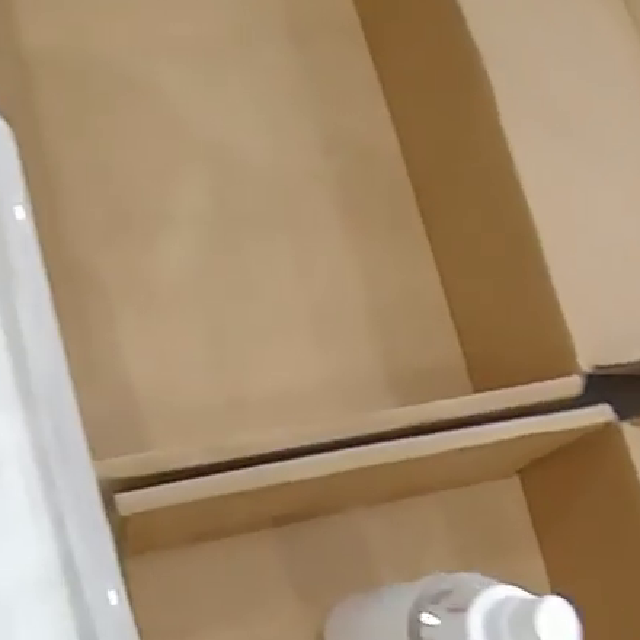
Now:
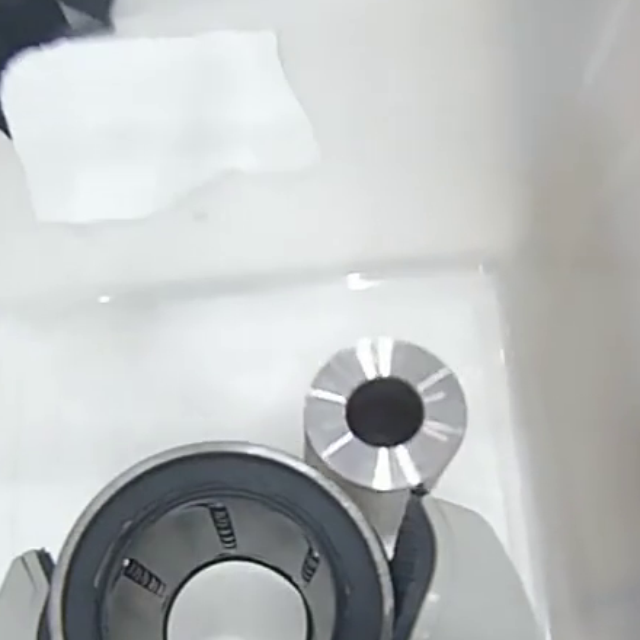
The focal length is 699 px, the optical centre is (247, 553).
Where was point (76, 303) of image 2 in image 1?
out of view
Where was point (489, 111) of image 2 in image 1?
out of view
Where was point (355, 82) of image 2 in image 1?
out of view
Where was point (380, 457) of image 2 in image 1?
out of view
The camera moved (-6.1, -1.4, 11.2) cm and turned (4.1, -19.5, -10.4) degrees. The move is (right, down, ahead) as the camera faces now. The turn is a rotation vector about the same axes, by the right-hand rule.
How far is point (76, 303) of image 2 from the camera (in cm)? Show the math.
In image 1: out of view, so can't triangulate
Depth ≈ 23.5 cm
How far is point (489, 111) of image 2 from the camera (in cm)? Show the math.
In image 1: out of view, so can't triangulate
Depth ≈ 16.6 cm
